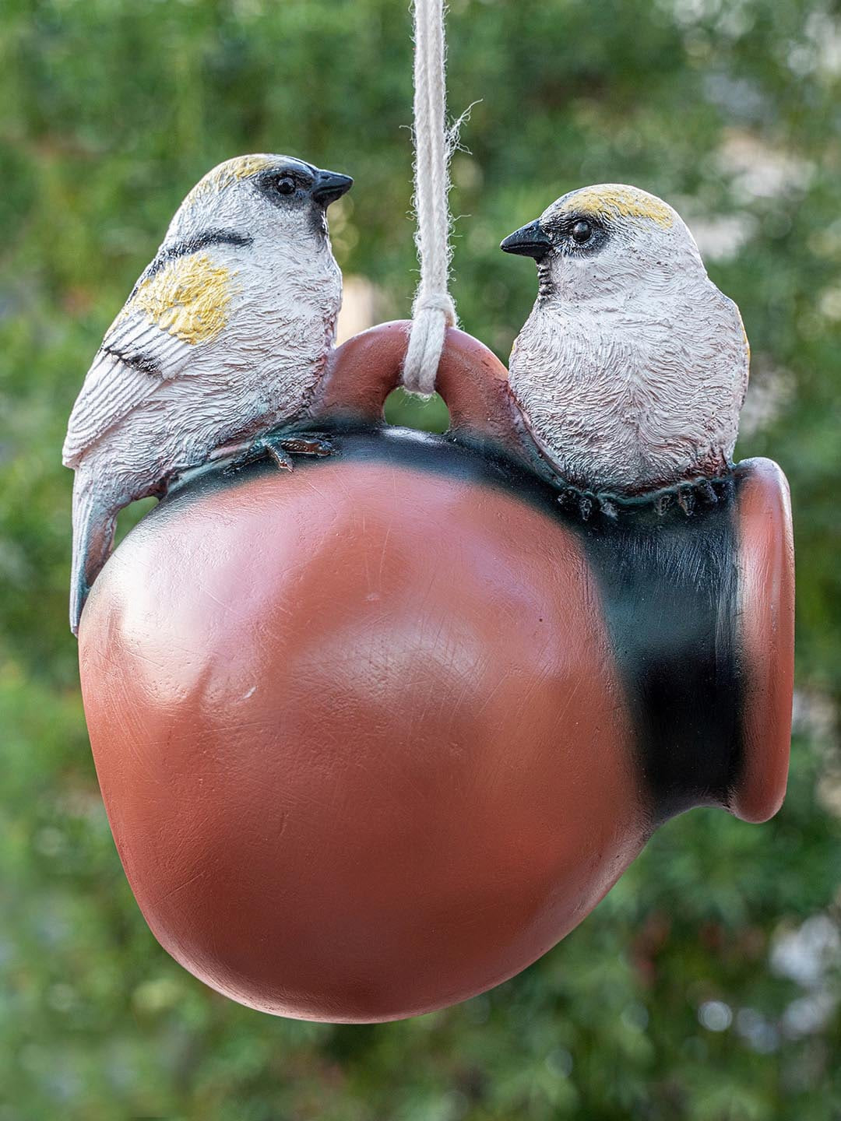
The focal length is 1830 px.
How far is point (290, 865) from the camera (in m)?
0.408
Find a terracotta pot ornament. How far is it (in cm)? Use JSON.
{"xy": [422, 698], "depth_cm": 40.7}
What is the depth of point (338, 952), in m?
0.416
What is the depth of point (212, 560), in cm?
42.0
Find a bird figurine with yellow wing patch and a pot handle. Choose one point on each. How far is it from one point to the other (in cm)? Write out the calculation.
Bird figurine with yellow wing patch: at (208, 346), depth ≈ 44.7 cm
Pot handle: at (454, 382), depth ≈ 45.3 cm
Offset across the image ≈ 6.1 cm
Depth offset = 45.3 - 44.7 = 0.6 cm
Distance = √(offset across the image² + depth offset²) = √(6.1² + 0.6²) = 6.1 cm
